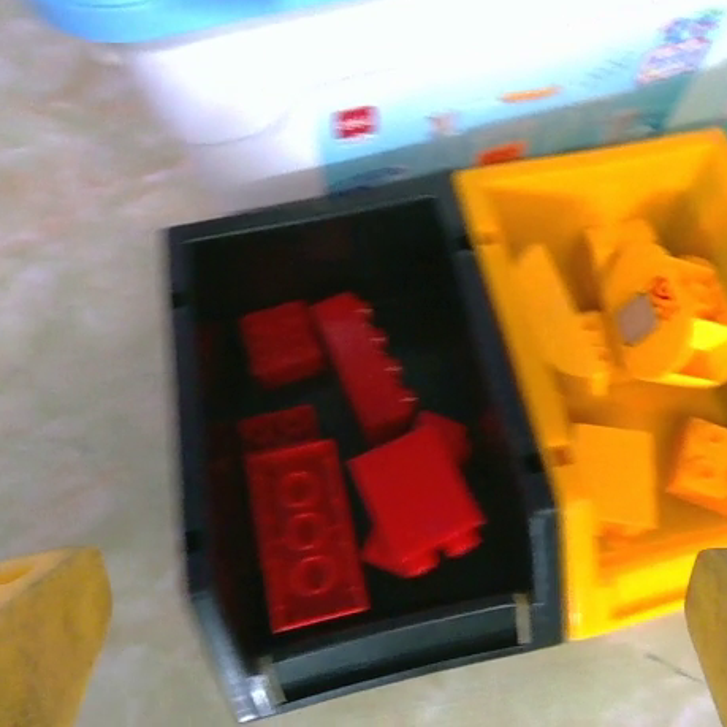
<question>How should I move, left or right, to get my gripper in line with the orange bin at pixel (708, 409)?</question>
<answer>Pretty sure it's right.</answer>
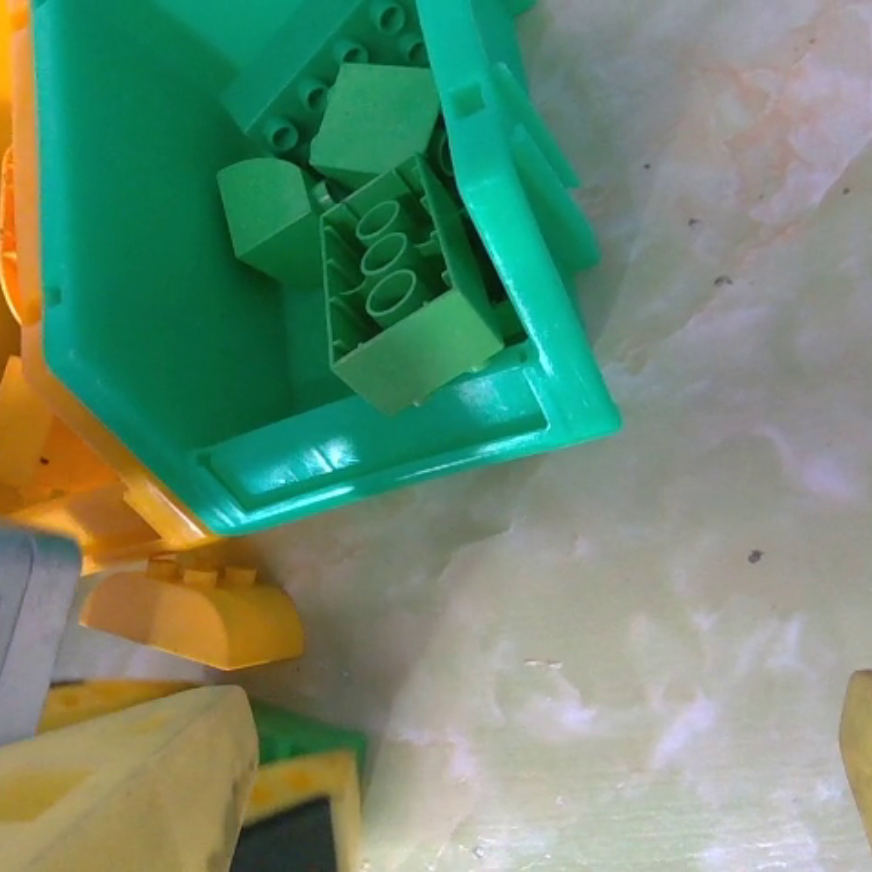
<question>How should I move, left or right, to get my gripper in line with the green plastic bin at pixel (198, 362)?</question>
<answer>Pretty sure it's left.</answer>
